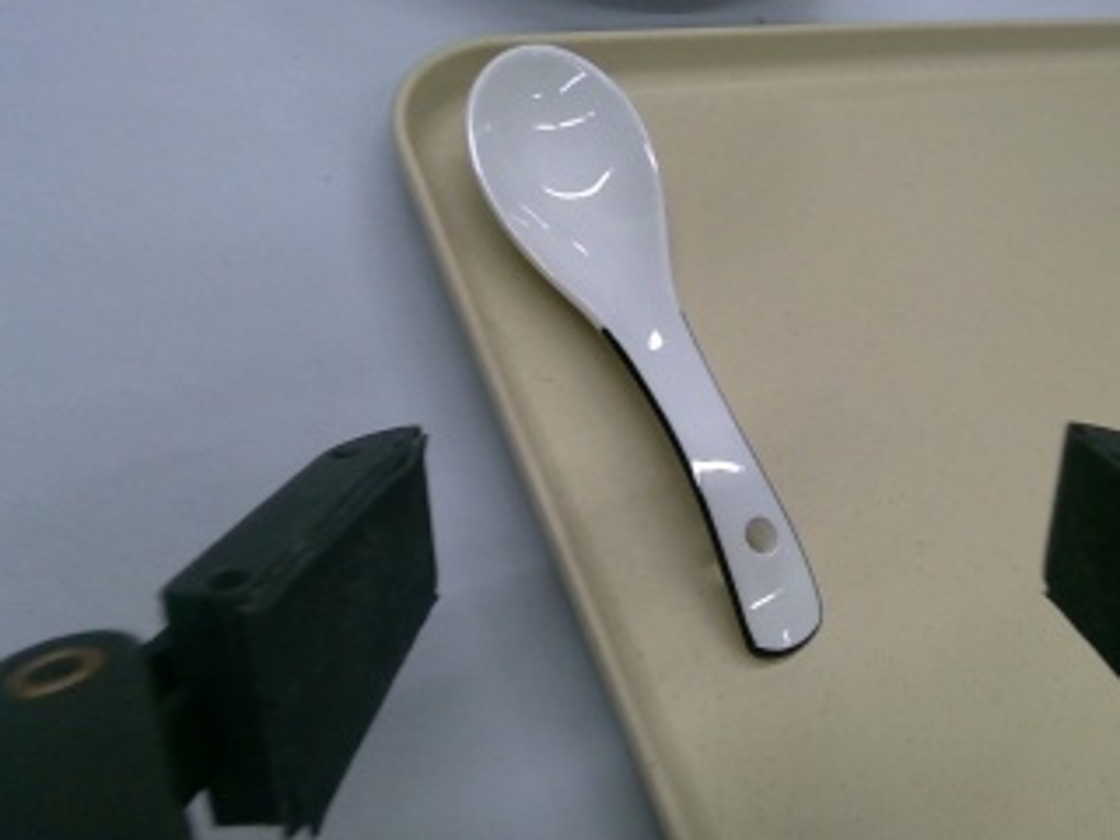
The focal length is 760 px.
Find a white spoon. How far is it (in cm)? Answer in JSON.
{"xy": [638, 316], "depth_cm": 15.8}
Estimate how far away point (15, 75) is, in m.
0.154
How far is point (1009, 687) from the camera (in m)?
0.144
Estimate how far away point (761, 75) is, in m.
0.220
